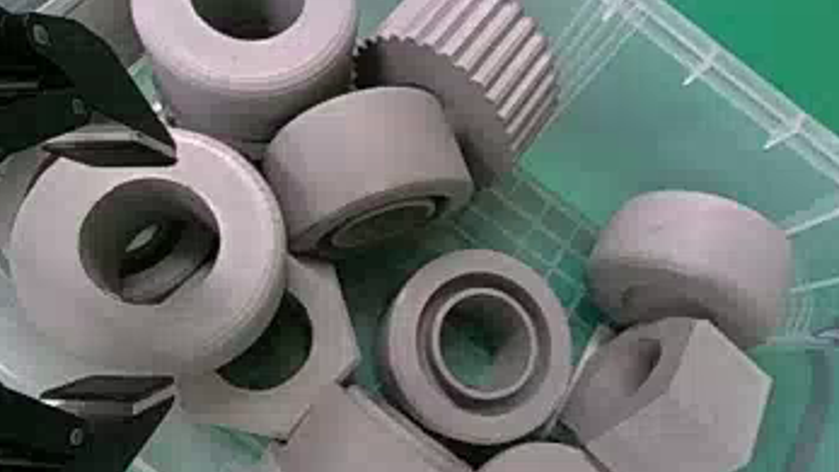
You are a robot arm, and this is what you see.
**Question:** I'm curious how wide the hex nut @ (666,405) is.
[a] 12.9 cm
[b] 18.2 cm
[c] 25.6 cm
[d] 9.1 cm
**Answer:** [d]

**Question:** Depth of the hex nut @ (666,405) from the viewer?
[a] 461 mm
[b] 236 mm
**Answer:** [b]

